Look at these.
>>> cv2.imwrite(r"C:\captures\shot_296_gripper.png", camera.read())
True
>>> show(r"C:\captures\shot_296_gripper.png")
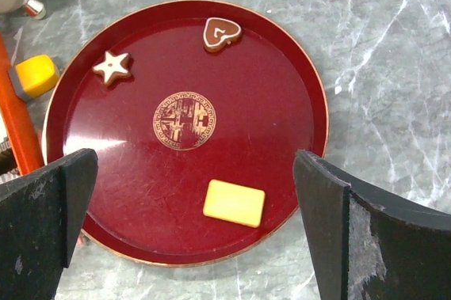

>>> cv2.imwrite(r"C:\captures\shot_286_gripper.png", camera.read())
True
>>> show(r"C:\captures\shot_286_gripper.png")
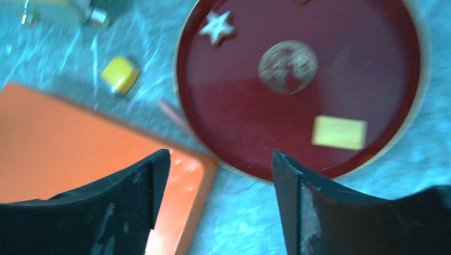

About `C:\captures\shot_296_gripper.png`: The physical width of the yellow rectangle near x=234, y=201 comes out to 4 cm.
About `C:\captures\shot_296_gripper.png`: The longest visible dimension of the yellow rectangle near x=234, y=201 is 6 cm.
